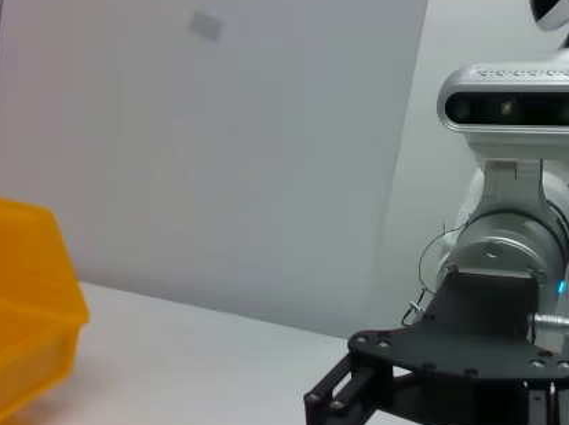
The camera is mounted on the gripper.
which one is more distant the spot at pixel column 462, row 28 or the spot at pixel column 247, row 120
The spot at pixel column 462, row 28.
What depth does the camera see the spot at pixel column 298, row 118 at?
Approx. 806 millimetres.
Is it the spot at pixel column 422, row 352 or the spot at pixel column 135, row 59 that's farther from the camera?
The spot at pixel column 135, row 59.
How far is the spot at pixel column 313, row 195 from me, looking through this camera?
Approx. 814 millimetres.
What's the z-distance of the spot at pixel column 349, row 178 from the camera?
Approx. 807 millimetres.
